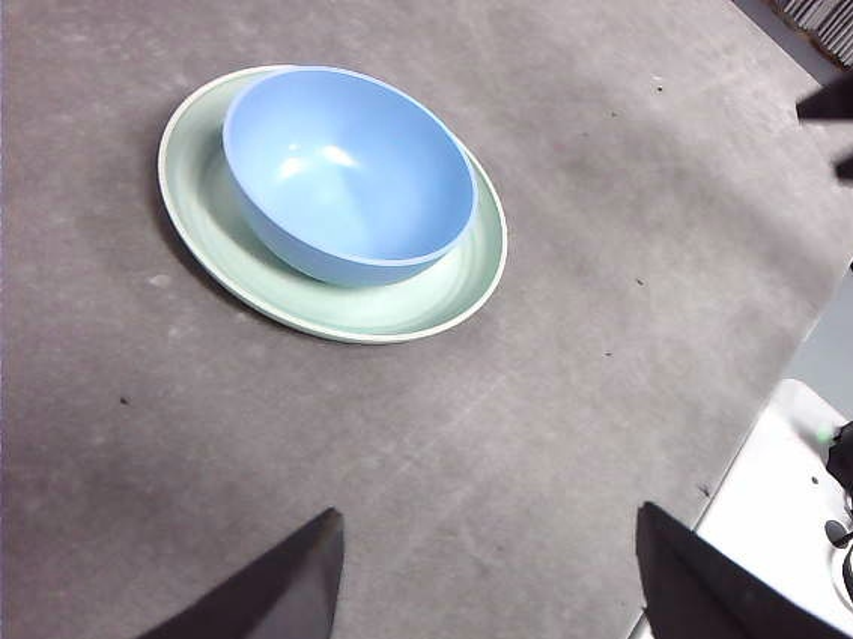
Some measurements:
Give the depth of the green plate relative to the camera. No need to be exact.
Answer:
41 cm, roughly.
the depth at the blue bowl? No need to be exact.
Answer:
Roughly 43 cm.
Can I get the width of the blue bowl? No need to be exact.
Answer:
Approximately 14 cm.
